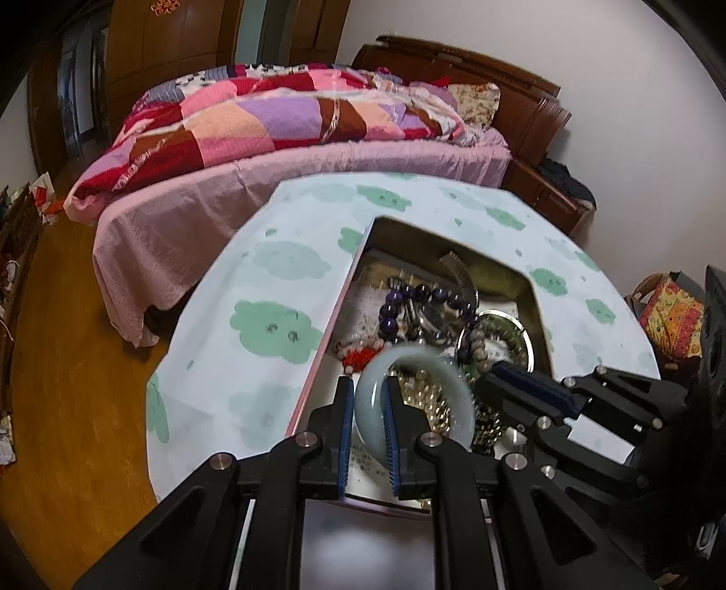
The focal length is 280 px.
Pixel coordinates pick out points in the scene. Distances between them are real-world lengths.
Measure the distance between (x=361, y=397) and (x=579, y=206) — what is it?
1.688 meters

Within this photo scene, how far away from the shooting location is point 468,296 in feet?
0.765

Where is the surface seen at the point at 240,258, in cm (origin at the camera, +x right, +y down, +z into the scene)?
(-10.4, -4.5, 21.3)

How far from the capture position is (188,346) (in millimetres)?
168

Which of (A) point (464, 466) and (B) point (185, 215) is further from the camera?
(B) point (185, 215)

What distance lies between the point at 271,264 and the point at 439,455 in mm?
186

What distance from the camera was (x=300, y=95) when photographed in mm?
718

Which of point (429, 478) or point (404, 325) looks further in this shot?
point (404, 325)

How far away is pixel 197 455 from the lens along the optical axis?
0.120 meters

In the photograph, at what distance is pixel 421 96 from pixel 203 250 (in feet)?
4.272

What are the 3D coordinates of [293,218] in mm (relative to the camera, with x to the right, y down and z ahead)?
(-69, -91, 252)

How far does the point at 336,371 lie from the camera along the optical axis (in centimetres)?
16.6

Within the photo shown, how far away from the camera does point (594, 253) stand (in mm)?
1390

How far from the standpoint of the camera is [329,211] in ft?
0.881

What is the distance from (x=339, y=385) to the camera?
0.365 feet

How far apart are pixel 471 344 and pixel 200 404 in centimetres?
18.1

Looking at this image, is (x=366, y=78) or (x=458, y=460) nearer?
(x=458, y=460)

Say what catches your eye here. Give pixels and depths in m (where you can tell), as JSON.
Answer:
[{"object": "pale jade bangle", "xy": [458, 386]}, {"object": "red charm", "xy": [359, 359]}, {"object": "colourful bag", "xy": [672, 318]}, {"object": "metal tin", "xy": [531, 291], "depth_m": 0.207}]
